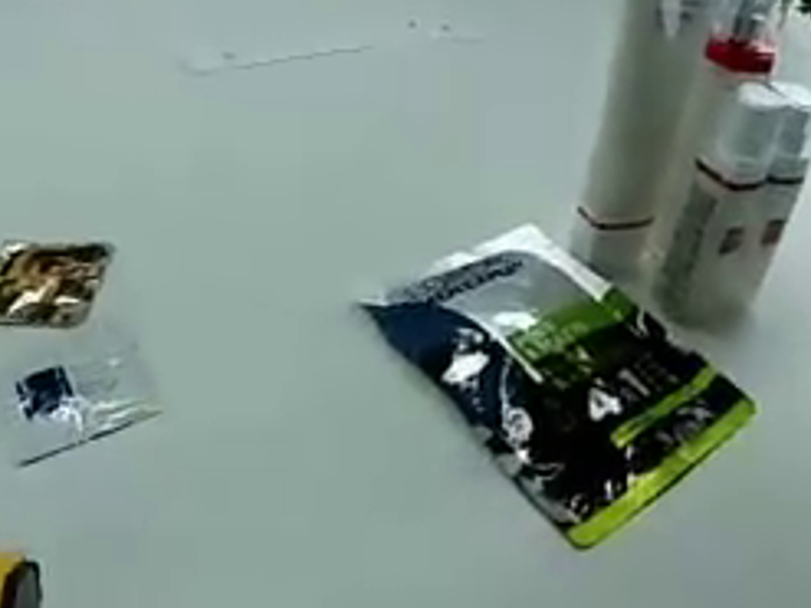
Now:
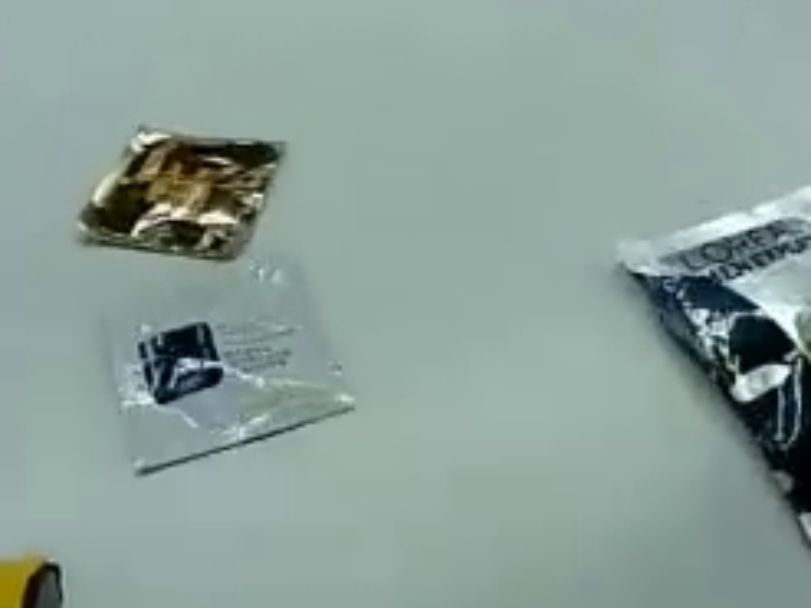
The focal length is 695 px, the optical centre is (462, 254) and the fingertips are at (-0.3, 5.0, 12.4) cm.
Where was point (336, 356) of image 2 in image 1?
[154, 379]
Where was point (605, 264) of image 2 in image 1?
[346, 303]
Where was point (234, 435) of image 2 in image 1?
[84, 435]
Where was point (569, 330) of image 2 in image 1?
[323, 351]
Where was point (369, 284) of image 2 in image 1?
[175, 332]
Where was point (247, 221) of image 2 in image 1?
[88, 300]
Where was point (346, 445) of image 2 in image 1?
[160, 435]
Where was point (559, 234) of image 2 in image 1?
[319, 287]
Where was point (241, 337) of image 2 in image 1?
[86, 372]
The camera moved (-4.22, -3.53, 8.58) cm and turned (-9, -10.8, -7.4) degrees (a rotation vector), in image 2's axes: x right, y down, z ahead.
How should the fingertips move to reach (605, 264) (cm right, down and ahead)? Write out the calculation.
In image 1: (346, 303)
Lens distortion: small
Corrected for the turn = (346, 303) rotated by (9, 10.8, 7.4) degrees = (480, 187)
Disparity in x = 480 - 605 = -125 px
Pixels from centre = 480 - 462 = 18 px
Depth = (focal length × move right - pixels from centre × move ahead) / disparity = (695 × (-4.22) - 18 × 8.58) / (-125) = (-2932.9 - 154.44) / (-125) = -3087.34 / (-125) = 24.7 cm
Right of the camera = (x - centre x) × depth / focal length = (605 - 462) × 24.7 / 695 = 5.1 cm
Down from the camera = (y - centre y) × depth / focal length = (264 - 254) × 24.7 / 695 = 0.4 cm
From the fingertips = (right, down, depth) - fingertips = (5.1, 0.4, 24.7) - (-0.3, 5.0, 12.4) = (5.4, -4.6, 12.3) cm
Between the fingers? no
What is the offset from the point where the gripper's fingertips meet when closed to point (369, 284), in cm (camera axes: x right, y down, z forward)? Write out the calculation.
In image 1: (175, 332)
Lens distortion: large, but it has little effect on this depth
Corrected for the turn = (175, 332) rotated by (9, 10.8, 7.4) degrees = (319, 194)
Disparity in y = 194 - 284 = -90 px
Pixels from centre = 194 - 254 = -60 px
Depth = (focal length × move down - pixels from centre × move ahead) / disparity = (695 × (-3.53) - (-60) × 8.58) / (-90) = (-2453.35 - (-514.8)) / (-90) = -1938.55 / (-90) = 21.5 cm
Right of the camera = (x - centre x) × depth / focal length = (369 - 462) × 21.5 / 695 = -2.9 cm
Down from the camera = (y - centre y) × depth / focal length = (284 - 254) × 21.5 / 695 = 0.9 cm
From the fingertips = (right, down, depth) - fingertips = (-2.9, 0.9, 21.5) - (-0.3, 5.0, 12.4) = (-2.6, -4.1, 9.1) cm
Between the fingers? no
